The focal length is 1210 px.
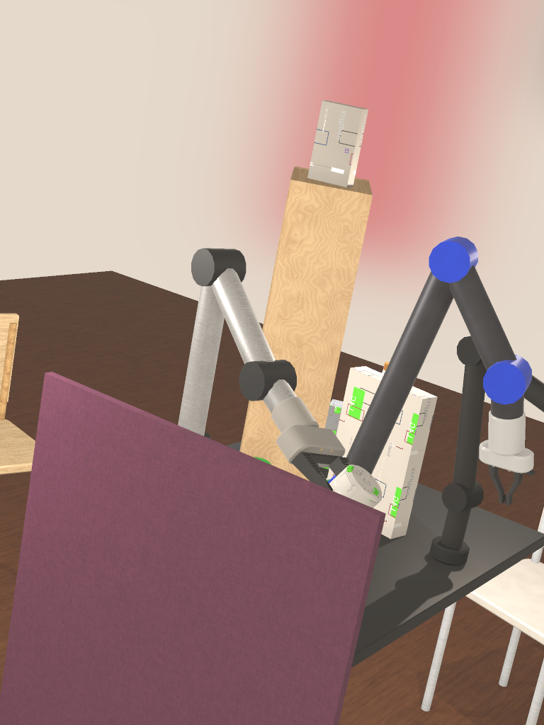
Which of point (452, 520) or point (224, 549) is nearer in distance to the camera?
point (224, 549)

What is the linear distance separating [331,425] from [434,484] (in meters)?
2.973

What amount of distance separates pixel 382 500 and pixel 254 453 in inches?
12.15

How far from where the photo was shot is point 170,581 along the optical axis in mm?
2291

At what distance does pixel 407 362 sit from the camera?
7.722 feet

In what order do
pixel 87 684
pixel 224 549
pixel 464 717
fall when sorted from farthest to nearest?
1. pixel 464 717
2. pixel 87 684
3. pixel 224 549

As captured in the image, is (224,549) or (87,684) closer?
(224,549)

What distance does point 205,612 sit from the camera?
2251 millimetres

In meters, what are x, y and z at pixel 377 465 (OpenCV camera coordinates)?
(0.233, 0.227, 2.657)

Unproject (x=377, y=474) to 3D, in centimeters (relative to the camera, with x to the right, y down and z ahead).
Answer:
(23.3, 24.6, 265.9)

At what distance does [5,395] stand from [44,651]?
6.169 feet

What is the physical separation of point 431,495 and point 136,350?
4.367 metres

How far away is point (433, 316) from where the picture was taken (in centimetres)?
232.1

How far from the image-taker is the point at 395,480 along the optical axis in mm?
2625

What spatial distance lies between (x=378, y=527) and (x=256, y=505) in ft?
0.809

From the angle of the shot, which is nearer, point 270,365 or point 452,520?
point 270,365

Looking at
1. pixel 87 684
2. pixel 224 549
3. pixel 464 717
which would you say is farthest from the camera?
pixel 464 717

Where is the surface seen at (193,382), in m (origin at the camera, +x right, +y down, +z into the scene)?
(-0.161, 0.041, 2.470)

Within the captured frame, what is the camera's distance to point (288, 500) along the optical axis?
2.111 metres

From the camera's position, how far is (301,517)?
210.0 centimetres

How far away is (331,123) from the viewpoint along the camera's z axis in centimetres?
260.7

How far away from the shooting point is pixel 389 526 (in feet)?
8.681

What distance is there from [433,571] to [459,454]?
0.815 feet
